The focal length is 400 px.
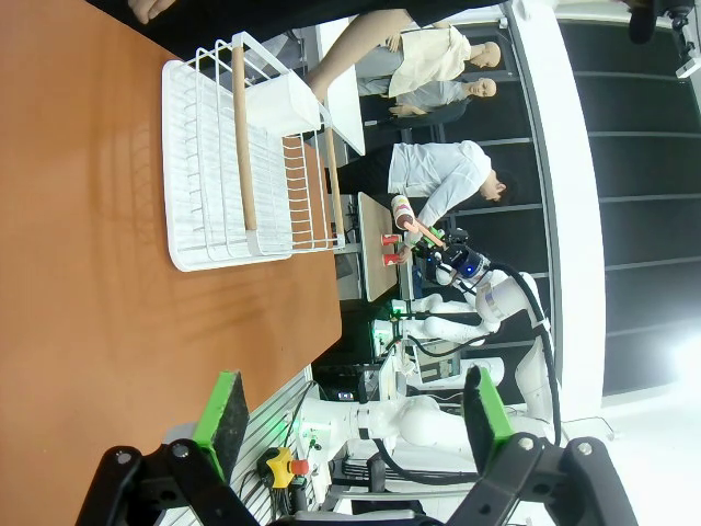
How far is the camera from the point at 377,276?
2.12 metres

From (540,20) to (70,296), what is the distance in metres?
4.02

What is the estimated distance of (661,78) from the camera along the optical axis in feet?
9.02

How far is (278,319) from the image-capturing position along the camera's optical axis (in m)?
0.82

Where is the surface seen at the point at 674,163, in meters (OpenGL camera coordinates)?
(3.144, 1.019, -2.834)

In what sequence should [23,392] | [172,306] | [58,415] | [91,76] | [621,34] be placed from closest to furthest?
[23,392] < [58,415] < [91,76] < [172,306] < [621,34]

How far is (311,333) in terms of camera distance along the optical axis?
99.8cm

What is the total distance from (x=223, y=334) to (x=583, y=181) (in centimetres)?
337.9

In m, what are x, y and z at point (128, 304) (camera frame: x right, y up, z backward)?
(-0.249, -0.039, -0.398)

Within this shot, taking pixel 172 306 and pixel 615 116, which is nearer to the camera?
pixel 172 306

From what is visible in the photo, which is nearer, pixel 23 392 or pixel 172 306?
pixel 23 392

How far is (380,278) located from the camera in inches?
86.79

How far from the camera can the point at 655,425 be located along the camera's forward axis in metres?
2.67

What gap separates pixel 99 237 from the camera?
0.36 meters

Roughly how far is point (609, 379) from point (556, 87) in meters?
2.79

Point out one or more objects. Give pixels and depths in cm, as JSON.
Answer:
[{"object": "table", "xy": [88, 284], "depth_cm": 33.8}]

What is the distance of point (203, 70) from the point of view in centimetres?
57.5

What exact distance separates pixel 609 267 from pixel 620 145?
1.15m
